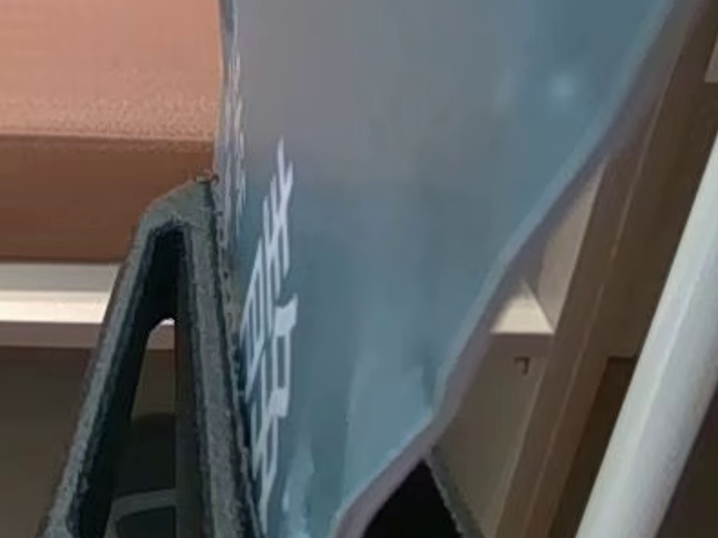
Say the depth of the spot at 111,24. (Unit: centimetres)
72.5 cm
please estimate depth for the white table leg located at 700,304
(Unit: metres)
0.586 m
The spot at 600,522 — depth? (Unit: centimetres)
65.9 cm
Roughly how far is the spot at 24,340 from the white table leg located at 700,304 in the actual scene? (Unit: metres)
0.339 m
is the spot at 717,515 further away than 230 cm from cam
No
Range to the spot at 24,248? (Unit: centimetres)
65.0 cm
